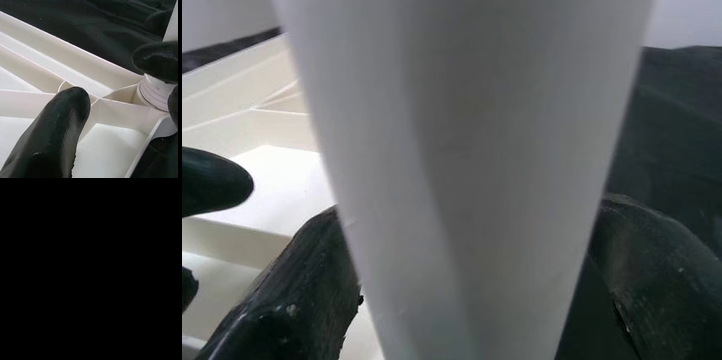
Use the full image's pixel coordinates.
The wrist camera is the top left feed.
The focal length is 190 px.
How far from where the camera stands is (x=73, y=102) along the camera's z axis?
82 millimetres

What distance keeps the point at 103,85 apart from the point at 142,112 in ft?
0.225

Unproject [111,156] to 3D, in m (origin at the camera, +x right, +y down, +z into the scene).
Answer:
(0.019, 0.057, 0.160)

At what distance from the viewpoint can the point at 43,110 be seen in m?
0.080

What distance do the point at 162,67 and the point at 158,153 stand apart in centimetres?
9.9

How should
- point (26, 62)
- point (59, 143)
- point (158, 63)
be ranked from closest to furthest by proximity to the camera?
1. point (59, 143)
2. point (158, 63)
3. point (26, 62)

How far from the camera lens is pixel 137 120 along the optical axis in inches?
6.95

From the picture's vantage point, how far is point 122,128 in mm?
182

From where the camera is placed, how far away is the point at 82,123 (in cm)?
9.2

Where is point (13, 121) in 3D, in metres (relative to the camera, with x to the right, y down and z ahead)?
(-0.067, 0.030, 0.184)

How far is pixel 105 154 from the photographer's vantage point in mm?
161

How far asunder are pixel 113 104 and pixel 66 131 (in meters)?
0.105

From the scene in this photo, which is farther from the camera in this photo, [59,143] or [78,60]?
[78,60]

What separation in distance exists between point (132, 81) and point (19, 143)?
153mm

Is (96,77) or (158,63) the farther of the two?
(96,77)

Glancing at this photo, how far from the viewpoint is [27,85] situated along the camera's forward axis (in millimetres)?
218

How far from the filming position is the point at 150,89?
0.157 meters
